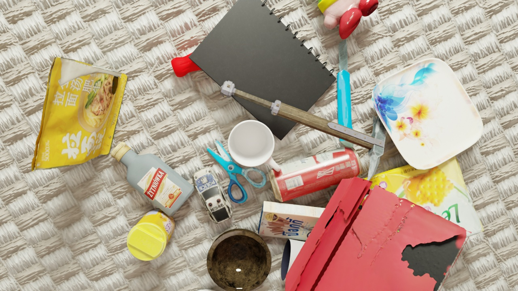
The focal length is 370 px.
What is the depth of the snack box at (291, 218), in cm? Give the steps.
Opposite edges: (260, 217), (316, 223)
Physical size ~ 10.8 cm
Size in pixels = sqrt((316 - 260)**2 + (223 - 217)**2) = 56 px
Depth = focal length * physical size / size in pixels = 370 * 10.8 / 56 = 71.4 cm
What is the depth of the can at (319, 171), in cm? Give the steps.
Opposite edges: (271, 187), (359, 159)
Physical size ~ 17.4 cm
Size in pixels = sqrt((359 - 271)**2 + (187 - 159)**2) = 92 px
Depth = focal length * physical size / size in pixels = 370 * 17.4 / 92 = 70.0 cm
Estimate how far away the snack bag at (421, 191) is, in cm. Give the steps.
Opposite edges: (372, 177), (482, 230)
Physical size ~ 23.4 cm
Size in pixels = sqrt((482 - 372)**2 + (230 - 177)**2) = 122 px
Depth = focal length * physical size / size in pixels = 370 * 23.4 / 122 = 71.0 cm
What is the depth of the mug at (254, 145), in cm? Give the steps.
Opposite edges: (227, 144), (274, 144)
Physical size ~ 8.7 cm
Size in pixels = 274 - 227 = 47 px
Depth = focal length * physical size / size in pixels = 370 * 8.7 / 47 = 68.5 cm
